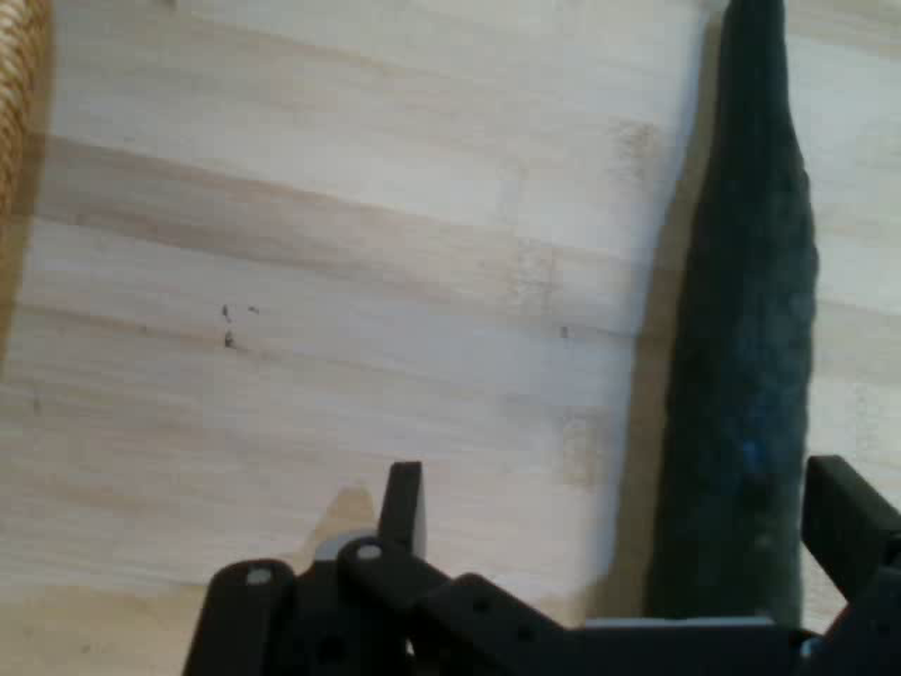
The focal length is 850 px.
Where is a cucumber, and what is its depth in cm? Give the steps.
Position in the image: (744, 366)
Opposite edges: (677, 304), (814, 317)
Size in pixels = sqrt((814 - 677)**2 + (317 - 304)**2) = 138 px
Actual size ~ 4.0 cm
Distance from the camera = focal length * actual size / size in pixels = 850 * 4.0 / 138 = 24.6 cm
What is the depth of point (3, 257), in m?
0.224
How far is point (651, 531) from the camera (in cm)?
23.3
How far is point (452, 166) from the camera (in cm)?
25.4
